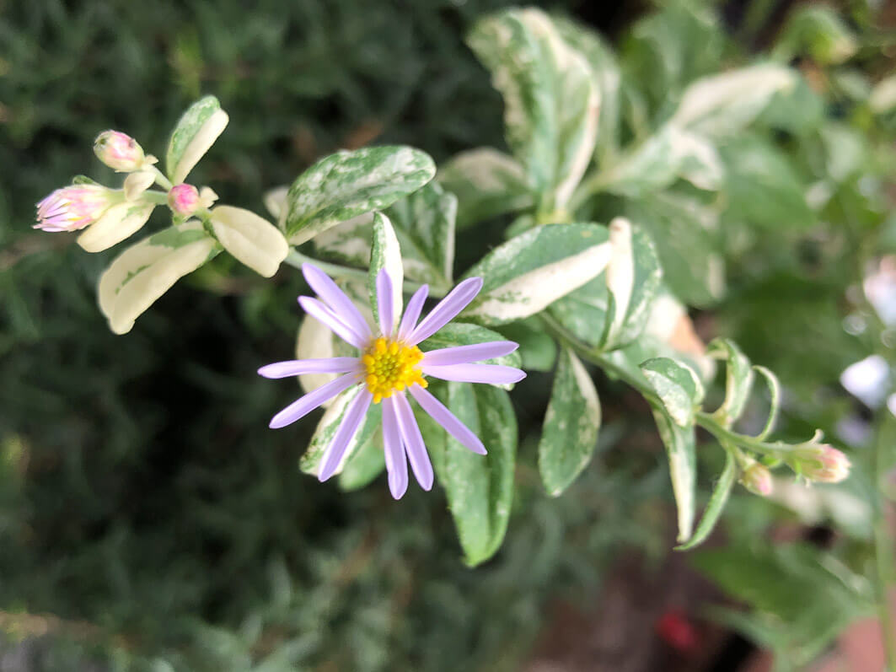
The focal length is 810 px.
The estimated distance from the yellow disc floret at (x=390, y=368) to the cream-edged leaf at (x=152, y=271) is 1.1 in.
The distance from the camera to the aster plant at (x=501, y=298) is 4.1 in.
The camera's distance to the purple petal at (x=477, y=373) comes out to 3.5 in.
The cream-edged leaf at (x=152, y=271) is at a depth of 3.6 in.
The Euclidean distance from the spot at (x=324, y=205) to the aster flower at (x=390, y=373) measures 0.9 in.
